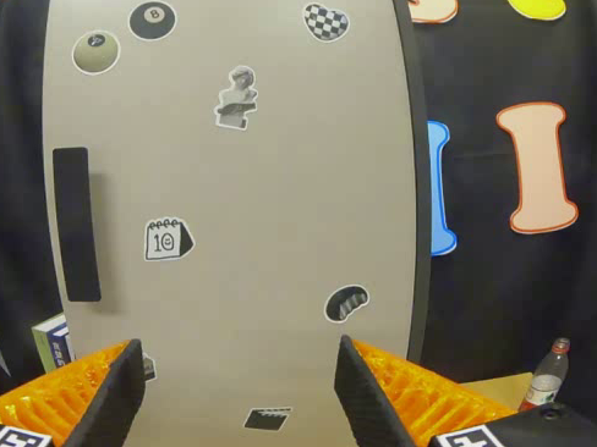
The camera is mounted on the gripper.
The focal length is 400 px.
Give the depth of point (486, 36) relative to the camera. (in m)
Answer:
0.725
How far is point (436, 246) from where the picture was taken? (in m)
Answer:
0.808
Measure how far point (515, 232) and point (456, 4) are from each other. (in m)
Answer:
0.593
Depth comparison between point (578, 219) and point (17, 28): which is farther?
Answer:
point (17, 28)
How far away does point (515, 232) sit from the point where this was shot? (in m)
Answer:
0.769
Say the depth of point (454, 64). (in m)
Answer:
0.756
